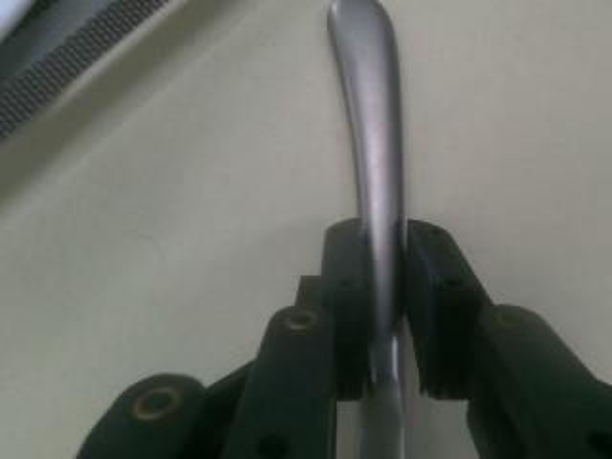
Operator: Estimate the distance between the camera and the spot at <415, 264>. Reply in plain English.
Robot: 8.6 cm.
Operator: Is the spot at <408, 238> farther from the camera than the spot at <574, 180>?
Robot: no
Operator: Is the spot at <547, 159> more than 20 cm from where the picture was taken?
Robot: no
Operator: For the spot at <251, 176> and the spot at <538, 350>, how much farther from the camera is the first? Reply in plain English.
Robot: Around 5.9 cm, I think.
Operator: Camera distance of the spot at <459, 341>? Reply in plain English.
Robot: Depth: 7.3 cm.
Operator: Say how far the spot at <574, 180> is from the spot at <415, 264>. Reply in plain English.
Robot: 6.8 cm
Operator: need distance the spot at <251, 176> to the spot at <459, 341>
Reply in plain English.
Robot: It comes to 7.1 cm.
